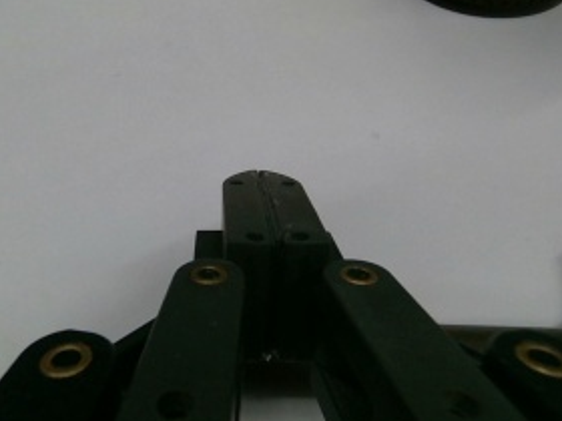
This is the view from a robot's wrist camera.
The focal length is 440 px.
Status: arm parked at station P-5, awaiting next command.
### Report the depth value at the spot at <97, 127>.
16 centimetres.

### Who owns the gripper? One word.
Unknown

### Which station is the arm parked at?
Station P-5

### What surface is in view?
It is a plain, pale, whitish-grey surface.

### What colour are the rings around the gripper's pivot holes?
Brass or gold

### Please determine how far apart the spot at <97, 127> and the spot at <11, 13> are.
10 centimetres.

